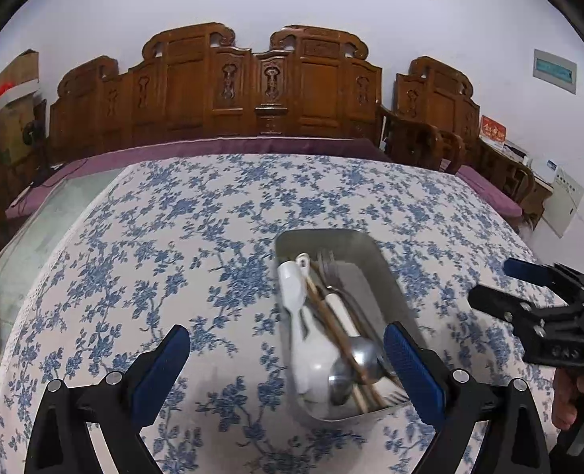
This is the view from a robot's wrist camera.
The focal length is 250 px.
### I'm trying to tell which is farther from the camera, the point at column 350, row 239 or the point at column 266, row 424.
point at column 350, row 239

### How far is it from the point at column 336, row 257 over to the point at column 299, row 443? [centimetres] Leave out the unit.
22.9

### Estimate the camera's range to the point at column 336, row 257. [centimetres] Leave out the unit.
31.9

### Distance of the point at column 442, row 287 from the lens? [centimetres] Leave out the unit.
30.3

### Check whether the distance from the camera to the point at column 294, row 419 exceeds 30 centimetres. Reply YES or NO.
NO

